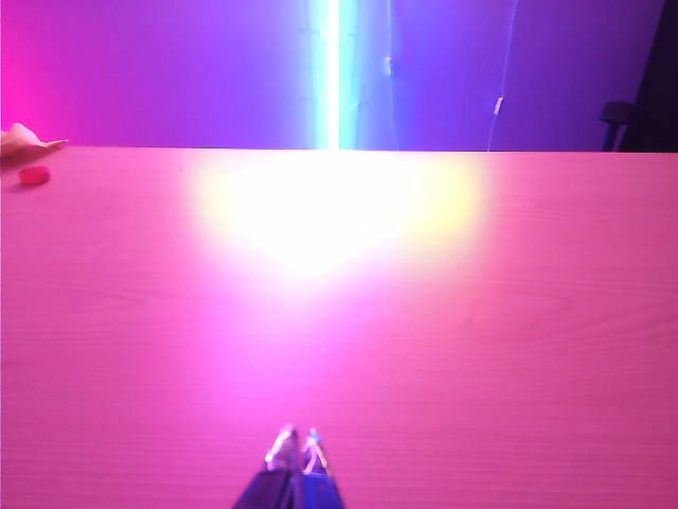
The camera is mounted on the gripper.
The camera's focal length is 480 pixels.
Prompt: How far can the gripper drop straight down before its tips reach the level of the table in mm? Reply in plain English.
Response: The tips are 146 millimeters up.

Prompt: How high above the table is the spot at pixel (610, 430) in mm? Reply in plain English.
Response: It's 0 millimeters up.

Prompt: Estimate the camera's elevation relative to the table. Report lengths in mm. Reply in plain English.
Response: It's 227 millimeters up.

